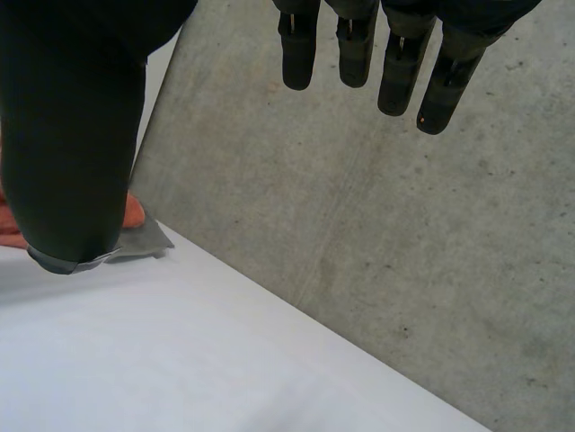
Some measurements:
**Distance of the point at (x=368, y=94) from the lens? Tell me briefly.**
Roughly 0.695 m from the viewpoint.

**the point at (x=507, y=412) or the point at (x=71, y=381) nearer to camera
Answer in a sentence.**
The point at (x=71, y=381) is nearer the lens.

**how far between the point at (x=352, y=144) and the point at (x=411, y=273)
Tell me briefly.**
Roughly 0.272 m.

